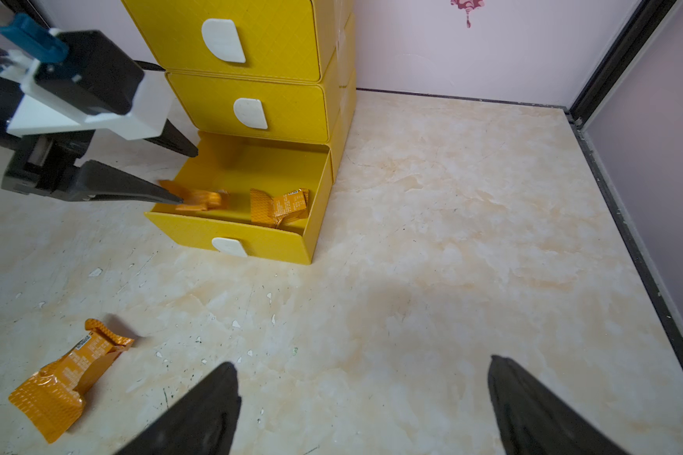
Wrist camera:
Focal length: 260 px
Please say if the drawer at (235, 164) is on the left or right of the tool.
Answer: left
My fingers vs the orange packet at (58, 413): how far apart, left to right (centimetres)? Roughly is fine. Just the number. Use signs: + is right.
Answer: -28
What's the approach-axis offset to the orange packet at (58, 413) from the fingertips (centimetres)? Roughly is fine. Just the number.
Answer: 7
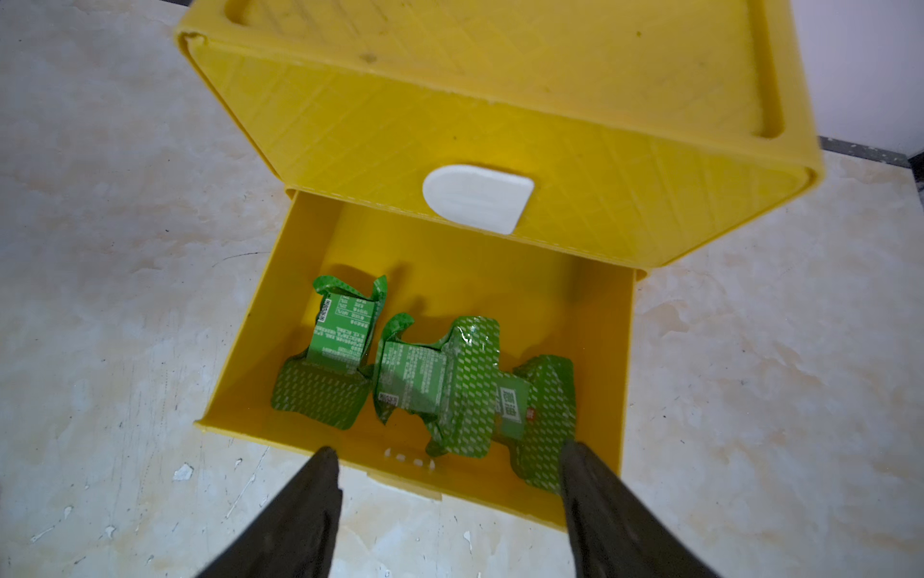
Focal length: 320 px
Please say if the green packet at (322, 382) is on the left or right of the tool.
Answer: left
My fingers vs the bottom drawer at (556, 297): how far apart, left to right (centimetres)? Roughly is fine. Just the number. Count right as positive.
Answer: 7
What's the approach-axis offset to the bottom drawer at (556, 297) from the fingertips (centimetres)? Roughly is fine. Just the number.
Answer: 13
